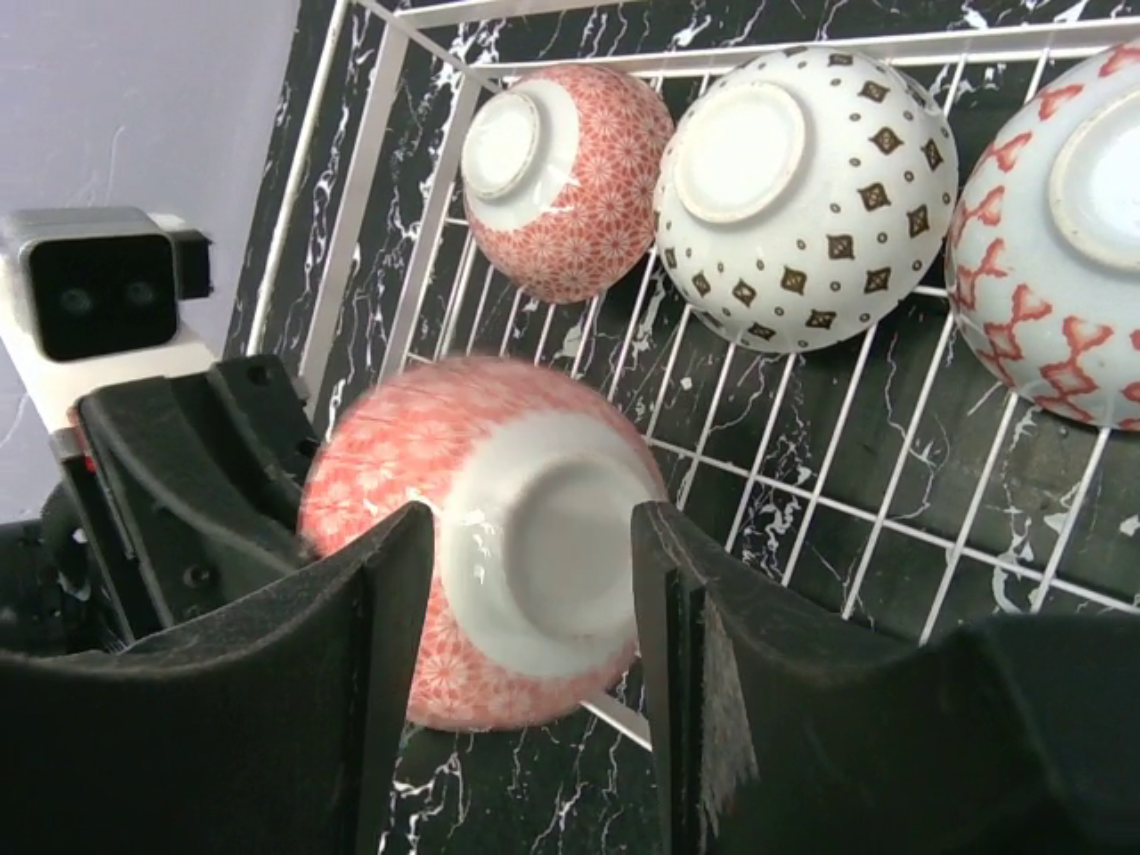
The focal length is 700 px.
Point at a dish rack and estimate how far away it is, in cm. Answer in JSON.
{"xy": [1046, 43], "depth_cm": 22.9}
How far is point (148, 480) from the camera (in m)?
0.19
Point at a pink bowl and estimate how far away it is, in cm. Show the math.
Pixel: (563, 150)
Edges: (538, 298), (582, 65)
Size in the image = √((582 − 538)² + (298 − 65)²) = 237 px
Physical size ≈ 10.5 cm
Distance = focal length × physical size / size in the image = 700 × 10.5 / 237 = 31.0 cm
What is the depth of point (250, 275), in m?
0.65
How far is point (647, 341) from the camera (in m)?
0.38
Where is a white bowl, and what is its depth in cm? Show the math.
Pixel: (809, 182)
Edges: (704, 96), (904, 296)
Size in the image = √((904 − 704)² + (296 − 96)²) = 283 px
Physical size ≈ 10.0 cm
Distance = focal length × physical size / size in the image = 700 × 10.0 / 283 = 24.7 cm
